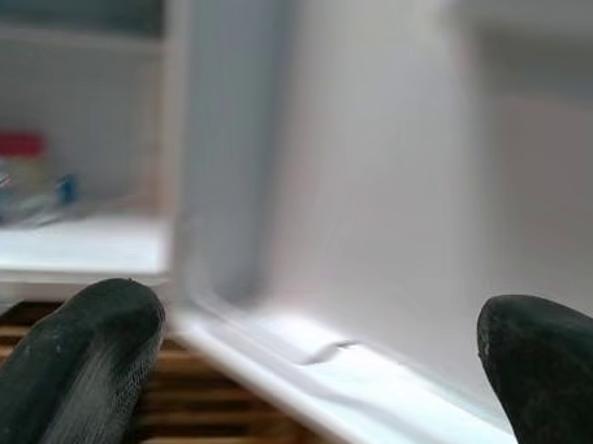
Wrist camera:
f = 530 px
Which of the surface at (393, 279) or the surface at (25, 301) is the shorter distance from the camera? surface at (393, 279)
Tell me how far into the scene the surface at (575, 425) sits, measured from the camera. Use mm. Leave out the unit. 72
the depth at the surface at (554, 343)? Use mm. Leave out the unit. 78
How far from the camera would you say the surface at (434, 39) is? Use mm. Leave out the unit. 239
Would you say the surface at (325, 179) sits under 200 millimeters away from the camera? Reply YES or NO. NO
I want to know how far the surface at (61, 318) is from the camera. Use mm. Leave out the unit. 75
